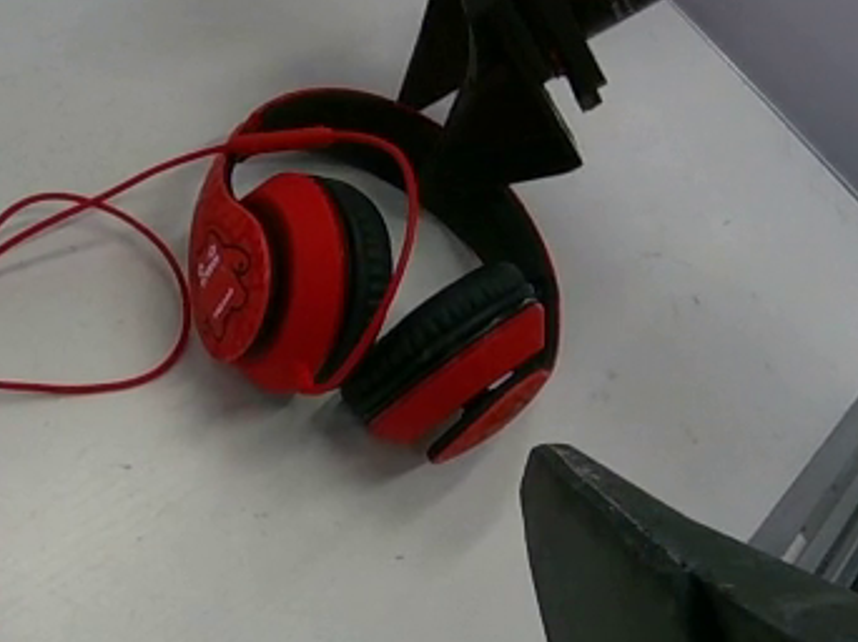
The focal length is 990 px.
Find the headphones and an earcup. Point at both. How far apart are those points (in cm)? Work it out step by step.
Headphones: pixel (289, 262), depth ≈ 36.2 cm
Earcup: pixel (430, 367), depth ≈ 37.0 cm
Offset in the image plane ≈ 6.5 cm
Depth offset = 37.0 - 36.2 = 0.8 cm
Total distance = sqrt(offset in the image plane^2 + depth offset^2) = sqrt(6.5^2 + 0.8^2) = 6.5 cm
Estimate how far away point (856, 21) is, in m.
0.72
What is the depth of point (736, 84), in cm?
71.4
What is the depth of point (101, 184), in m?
0.44
